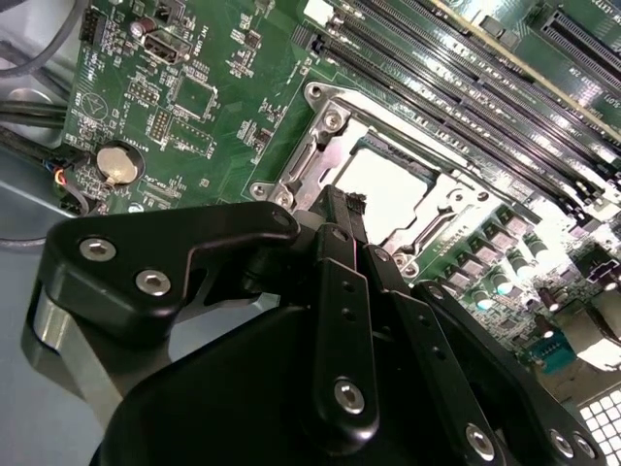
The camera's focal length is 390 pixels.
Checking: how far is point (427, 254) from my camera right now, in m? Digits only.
0.207
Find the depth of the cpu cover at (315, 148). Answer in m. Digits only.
0.173
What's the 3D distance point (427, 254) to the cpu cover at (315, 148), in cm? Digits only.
8.6
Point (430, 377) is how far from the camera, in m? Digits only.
0.076
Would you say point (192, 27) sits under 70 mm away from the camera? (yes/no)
No
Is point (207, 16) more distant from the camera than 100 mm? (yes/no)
Yes
